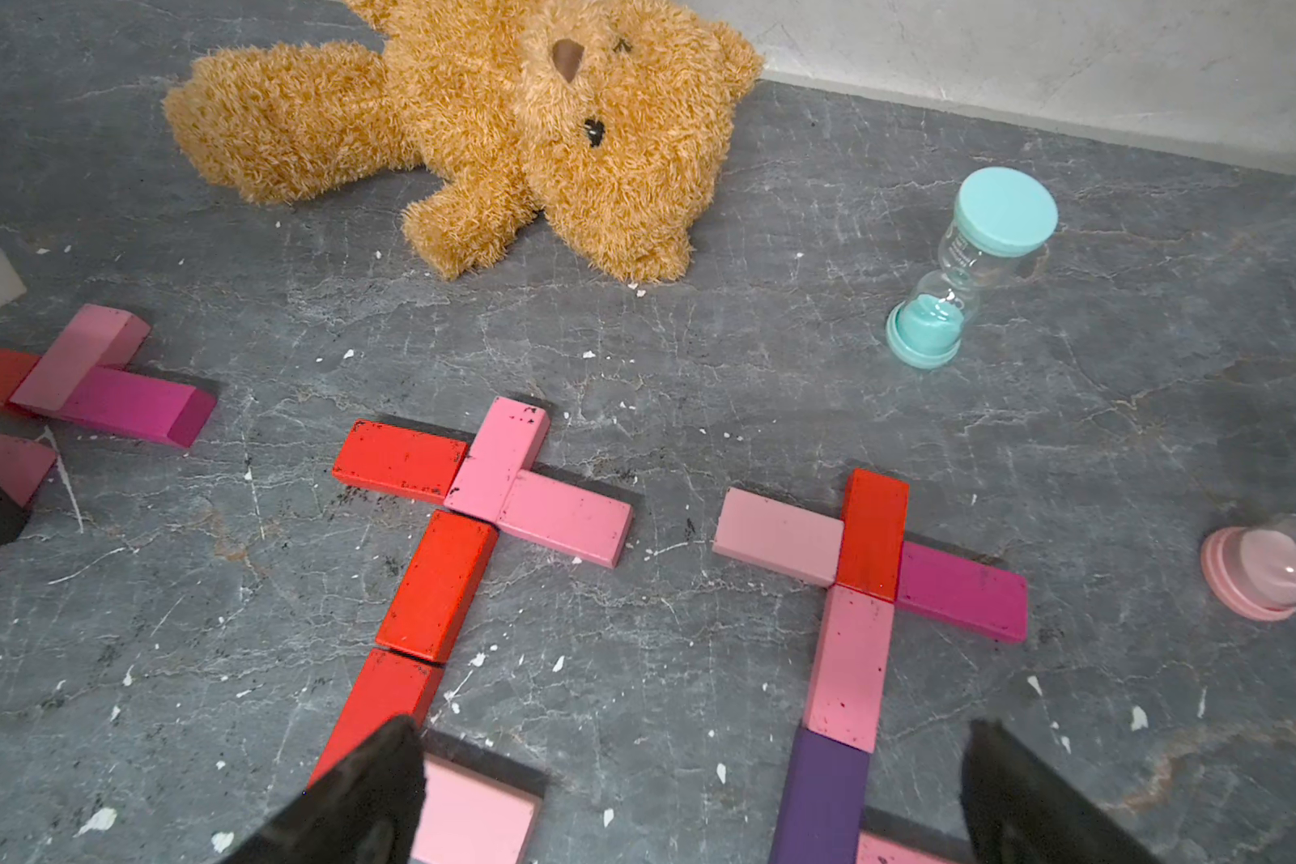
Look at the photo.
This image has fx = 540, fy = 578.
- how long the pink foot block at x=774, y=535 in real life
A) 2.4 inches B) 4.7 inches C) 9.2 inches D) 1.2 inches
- A)
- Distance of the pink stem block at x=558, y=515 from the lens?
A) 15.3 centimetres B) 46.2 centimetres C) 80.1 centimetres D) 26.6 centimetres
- D)
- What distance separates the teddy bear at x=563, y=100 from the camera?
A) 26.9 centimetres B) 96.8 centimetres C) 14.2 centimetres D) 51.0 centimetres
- A)
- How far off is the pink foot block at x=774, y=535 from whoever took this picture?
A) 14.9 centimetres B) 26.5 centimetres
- B)
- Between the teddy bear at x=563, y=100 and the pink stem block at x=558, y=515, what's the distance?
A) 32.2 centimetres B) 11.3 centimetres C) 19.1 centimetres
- C)
